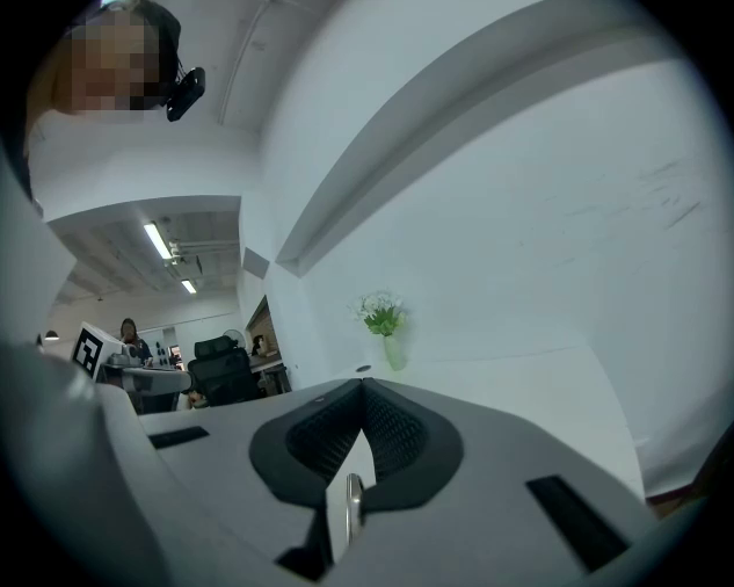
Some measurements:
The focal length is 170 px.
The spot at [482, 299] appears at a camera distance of 41.6 cm.
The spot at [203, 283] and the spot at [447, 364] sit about 685.7 cm from each other.
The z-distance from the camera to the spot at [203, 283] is 446.0 cm.
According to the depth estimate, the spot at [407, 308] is 60.1 cm from the camera.
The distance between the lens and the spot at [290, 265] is 124.3 cm.
